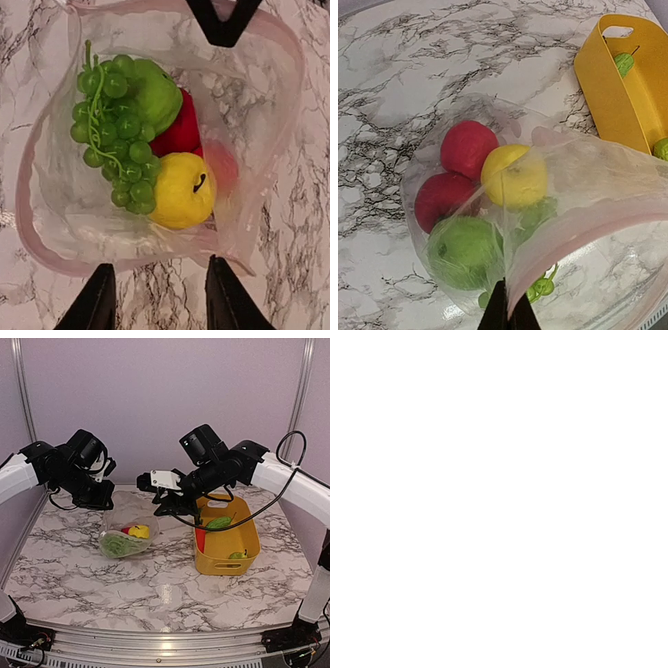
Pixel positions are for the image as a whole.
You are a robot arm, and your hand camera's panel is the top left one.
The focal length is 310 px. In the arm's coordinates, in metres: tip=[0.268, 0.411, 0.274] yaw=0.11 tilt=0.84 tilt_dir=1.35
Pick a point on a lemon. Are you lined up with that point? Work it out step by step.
Lemon: pixel (183, 190)
Where the gripper would land, going straight down: (77, 235)
Offset right in the image ≈ 0.080 m
Offset up in the image ≈ 0.045 m
Image right, in the arm's axes = (cos(yaw), sin(yaw)) = (cos(0.11), sin(0.11)) = (0.994, 0.110)
Image up, in the arm's axes = (-sin(yaw), cos(yaw)) = (-0.110, 0.994)
Move = offset right × image right + offset up × image up = 0.080 × (0.994, 0.110) + 0.045 × (-0.110, 0.994) = (0.075, 0.054) m
Target = tip + move = (0.268, 0.411) + (0.075, 0.054) = (0.343, 0.465) m
Distance to move = √(0.075² + 0.054²) = 0.092 m
Lined up (within 0.02 m)? 0.092 ≥ 0.02, so no
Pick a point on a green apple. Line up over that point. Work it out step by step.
Green apple: pixel (154, 91)
Where the gripper would land, going straight down: (77, 235)
Offset right in the image ≈ 0.047 m
Offset up in the image ≈ 0.128 m
Image right, in the arm's axes = (cos(yaw), sin(yaw)) = (cos(0.11), sin(0.11)) = (0.994, 0.110)
Image up, in the arm's axes = (-sin(yaw), cos(yaw)) = (-0.110, 0.994)
Move = offset right × image right + offset up × image up = 0.047 × (0.994, 0.110) + 0.128 × (-0.110, 0.994) = (0.033, 0.132) m
Target = tip + move = (0.268, 0.411) + (0.033, 0.132) = (0.301, 0.543) m
Distance to move = √(0.033² + 0.132²) = 0.136 m
Lined up already (within 0.02 m)? 0.136 ≥ 0.02, so no
